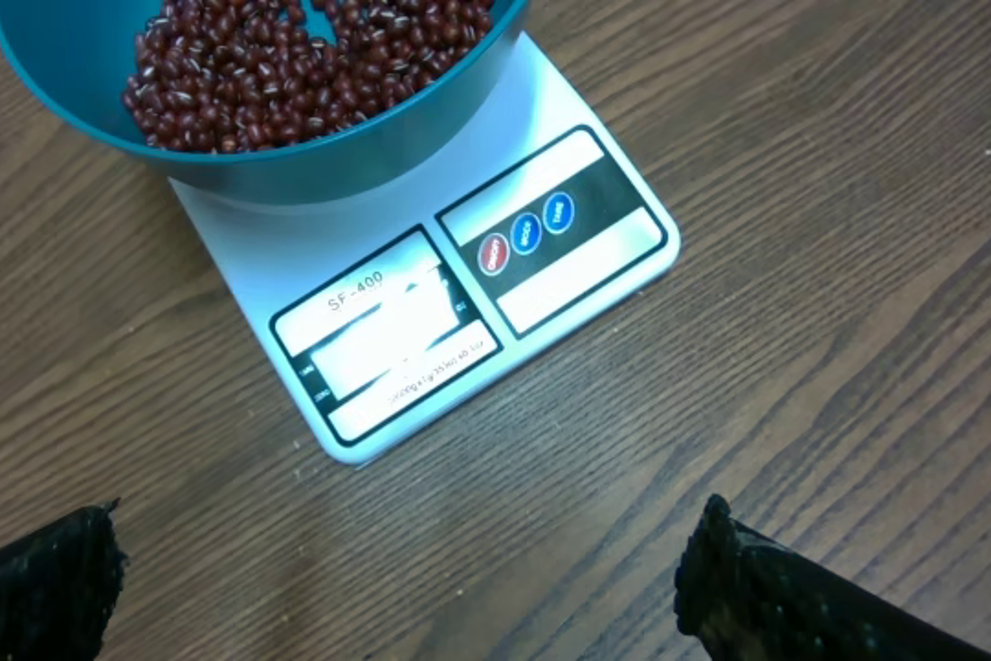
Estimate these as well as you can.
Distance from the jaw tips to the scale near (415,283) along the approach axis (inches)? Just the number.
5.2
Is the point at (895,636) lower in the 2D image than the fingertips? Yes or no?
Yes
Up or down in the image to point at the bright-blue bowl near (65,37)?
up
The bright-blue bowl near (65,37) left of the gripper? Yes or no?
Yes
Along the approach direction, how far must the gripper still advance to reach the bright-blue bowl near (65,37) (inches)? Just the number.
5.6
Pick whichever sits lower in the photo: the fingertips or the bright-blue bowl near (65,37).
The fingertips
